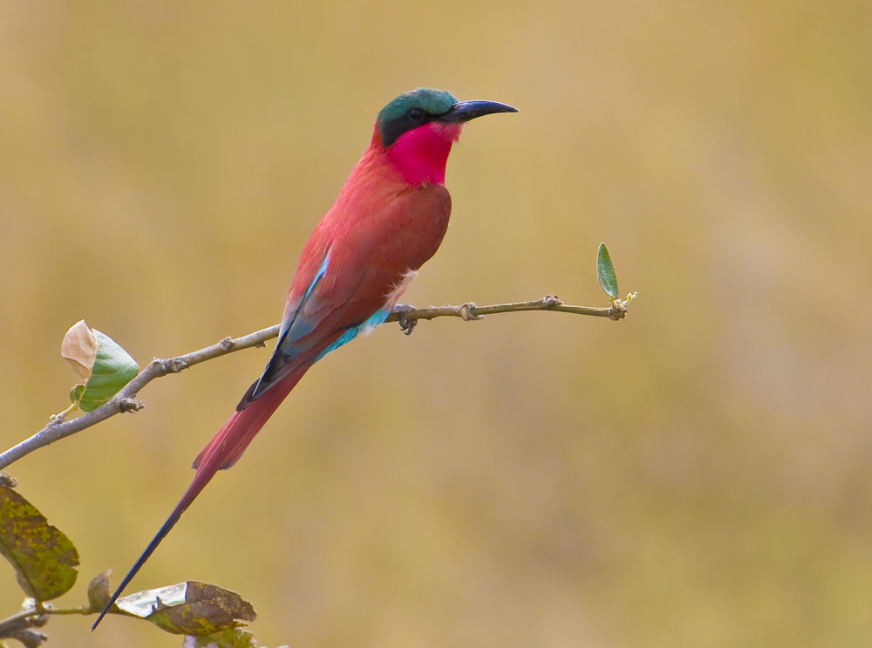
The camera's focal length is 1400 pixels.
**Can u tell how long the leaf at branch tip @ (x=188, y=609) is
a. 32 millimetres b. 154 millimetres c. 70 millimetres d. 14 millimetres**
c.

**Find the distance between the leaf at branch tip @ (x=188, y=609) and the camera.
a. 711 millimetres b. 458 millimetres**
a.

